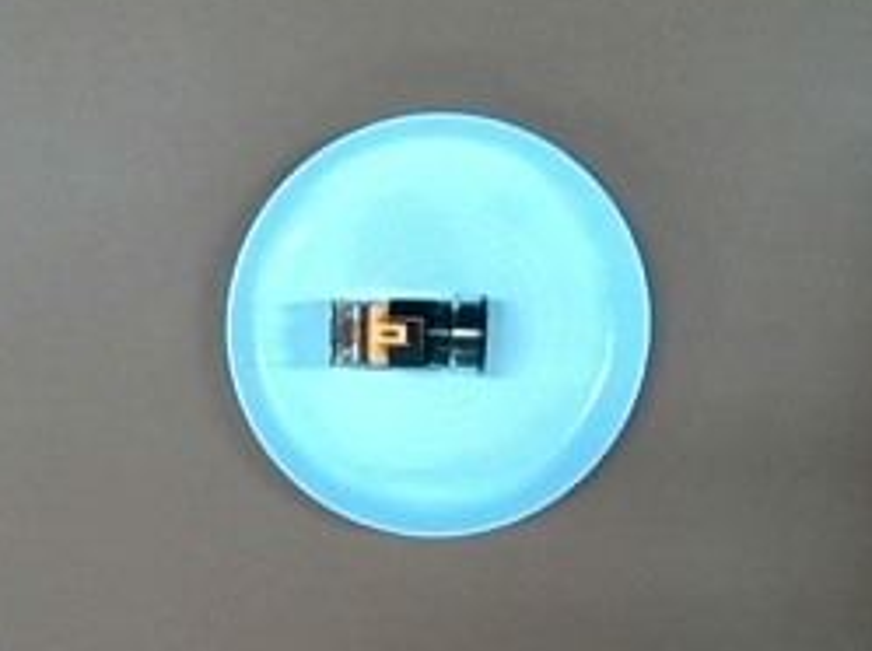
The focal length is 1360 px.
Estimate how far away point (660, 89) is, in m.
0.599
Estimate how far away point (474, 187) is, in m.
0.598
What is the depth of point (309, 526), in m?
0.632
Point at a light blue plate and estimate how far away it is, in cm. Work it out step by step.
Position in the image: (421, 208)
Edge pixels: (229, 327), (649, 327)
Size in the image = 649 − 229 = 420 px
Real size ≈ 18.6 cm
Distance = focal length × real size / size in the image = 1360 × 18.6 / 420 = 60.2 cm
